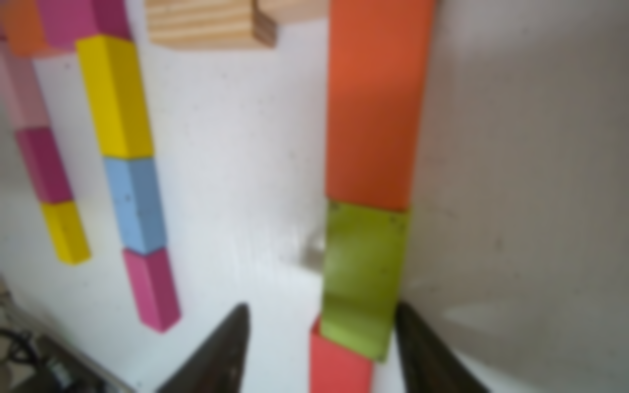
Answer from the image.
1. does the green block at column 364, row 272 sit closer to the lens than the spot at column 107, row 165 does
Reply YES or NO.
YES
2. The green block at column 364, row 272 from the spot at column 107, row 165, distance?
167 mm
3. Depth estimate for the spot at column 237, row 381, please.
84 mm
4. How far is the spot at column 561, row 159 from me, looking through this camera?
67 mm
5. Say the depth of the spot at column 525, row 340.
82 mm
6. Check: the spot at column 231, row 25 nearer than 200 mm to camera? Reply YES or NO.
YES
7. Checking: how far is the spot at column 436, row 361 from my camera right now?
66 mm
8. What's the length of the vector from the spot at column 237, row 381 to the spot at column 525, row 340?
110 mm
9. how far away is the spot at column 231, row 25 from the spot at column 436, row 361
128 mm
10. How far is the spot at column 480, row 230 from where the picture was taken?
80 mm
